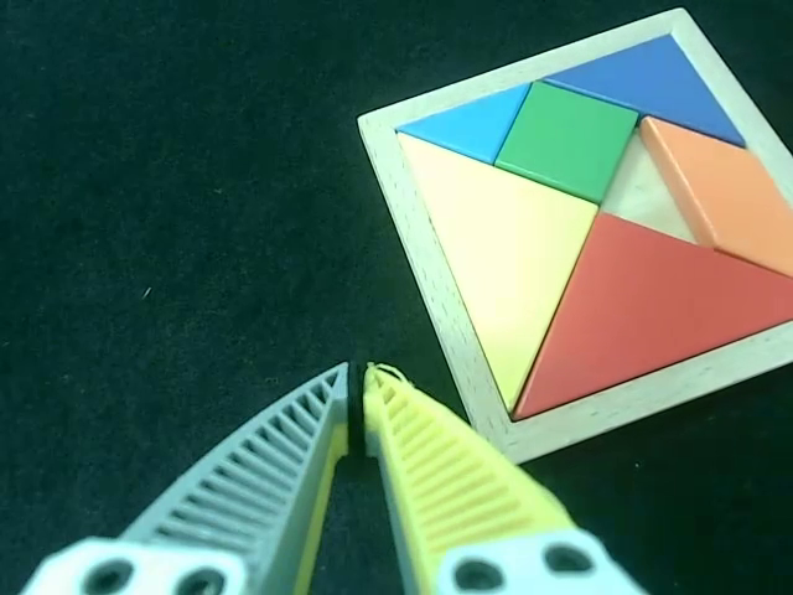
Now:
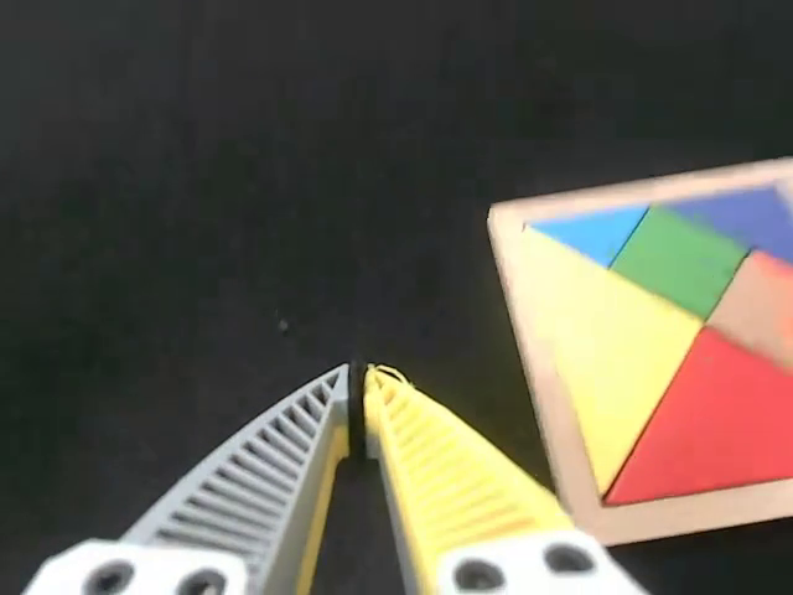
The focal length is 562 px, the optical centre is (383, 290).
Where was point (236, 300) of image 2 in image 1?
[84, 275]
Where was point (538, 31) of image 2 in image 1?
out of view
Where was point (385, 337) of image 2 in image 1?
[260, 286]
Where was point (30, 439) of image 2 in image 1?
out of view
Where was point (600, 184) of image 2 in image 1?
[475, 68]
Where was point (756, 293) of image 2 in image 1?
[651, 162]
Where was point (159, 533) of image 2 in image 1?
on the gripper
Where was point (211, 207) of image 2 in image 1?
[38, 172]
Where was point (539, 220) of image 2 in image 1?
[412, 122]
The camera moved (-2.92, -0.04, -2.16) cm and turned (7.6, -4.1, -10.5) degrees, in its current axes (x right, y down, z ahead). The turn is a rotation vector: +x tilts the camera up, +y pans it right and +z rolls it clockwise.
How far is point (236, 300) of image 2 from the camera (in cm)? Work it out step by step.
In image 1: (84, 275)
Lens distortion: small
With the camera's turn undone = (84, 275) rotated by (-7.6, 4.1, 10.5) degrees = (135, 300)
Parallax in x = 135 - 236 = -101 px
Pixels from centre = 135 - 383 = -248 px
Depth = (focal length · move right - pixels from centre · move ahead) / parallax = (562 · (-2.92) - (-248) · (-2.16)) / (-101) = (-1641.04 - 535.68) / (-101) = -2176.72 / (-101) = 21.6 cm
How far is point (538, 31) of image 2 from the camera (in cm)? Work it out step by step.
In image 1: out of view, so can't triangulate
Depth by eye ≈ 27.8 cm
